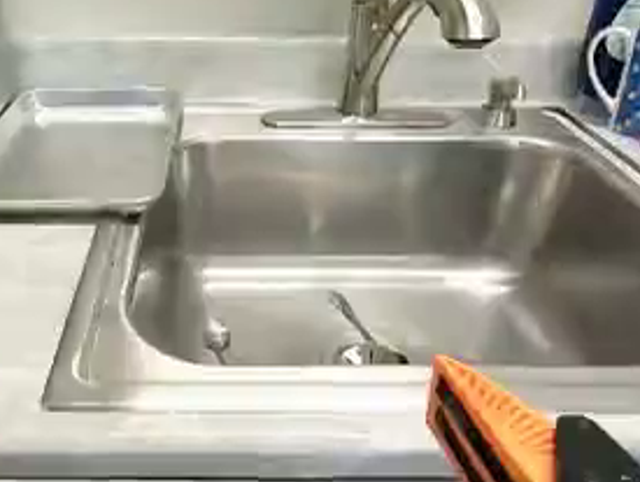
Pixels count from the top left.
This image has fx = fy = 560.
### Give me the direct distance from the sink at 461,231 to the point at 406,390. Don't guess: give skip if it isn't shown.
476 millimetres

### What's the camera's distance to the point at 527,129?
833 millimetres

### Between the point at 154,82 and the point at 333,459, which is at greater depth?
The point at 154,82

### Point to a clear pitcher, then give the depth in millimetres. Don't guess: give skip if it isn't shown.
skip

